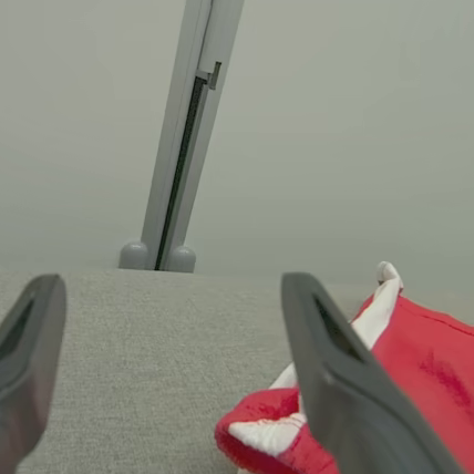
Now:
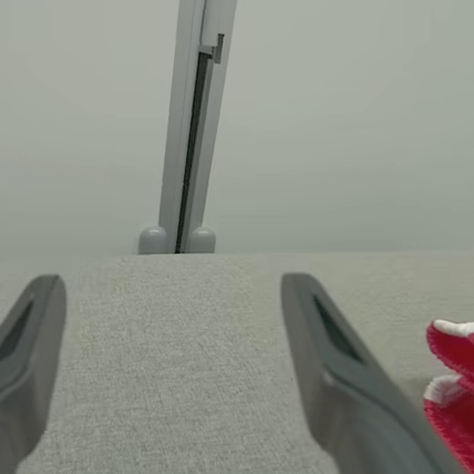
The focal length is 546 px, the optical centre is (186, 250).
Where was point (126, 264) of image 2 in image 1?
[109, 277]
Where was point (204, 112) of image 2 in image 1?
[195, 135]
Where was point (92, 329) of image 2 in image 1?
[72, 337]
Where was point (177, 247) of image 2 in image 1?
[157, 264]
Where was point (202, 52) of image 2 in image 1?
[198, 77]
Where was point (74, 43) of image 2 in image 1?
[75, 57]
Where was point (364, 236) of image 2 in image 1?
[340, 269]
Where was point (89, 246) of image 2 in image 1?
[70, 256]
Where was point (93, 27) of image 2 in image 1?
[95, 43]
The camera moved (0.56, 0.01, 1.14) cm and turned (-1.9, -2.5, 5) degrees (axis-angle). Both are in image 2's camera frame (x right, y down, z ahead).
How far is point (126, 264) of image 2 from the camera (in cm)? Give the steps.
Same point in image 1: (109, 277)
Lens distortion: small
Without the rotation = (109, 277) rotated by (1.9, 2.5, -5) degrees = (135, 264)
Disparity in x = 135 − 126 = 9 px, too small to triangulate
Depth ≈ 42.7 cm
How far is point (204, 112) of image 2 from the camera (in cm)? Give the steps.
Same point in image 1: (195, 135)
Lens distortion: small
Without the rotation = (195, 135) rotated by (1.9, 2.5, -5) degrees = (208, 114)
Disparity in x = 208 − 204 = 4 px, too small to triangulate
Depth ≈ 70.8 cm
